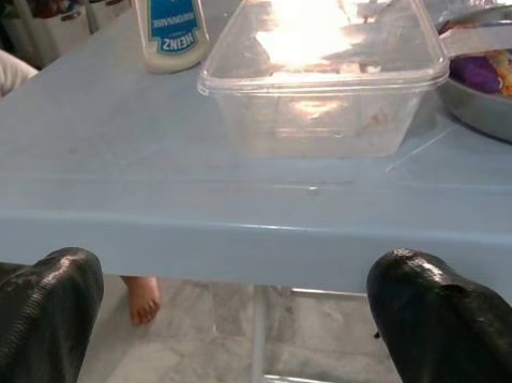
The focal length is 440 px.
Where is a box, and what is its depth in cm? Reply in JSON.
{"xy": [348, 90], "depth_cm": 22.1}
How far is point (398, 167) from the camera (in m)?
0.231
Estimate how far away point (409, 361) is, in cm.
8.3
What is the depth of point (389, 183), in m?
0.221
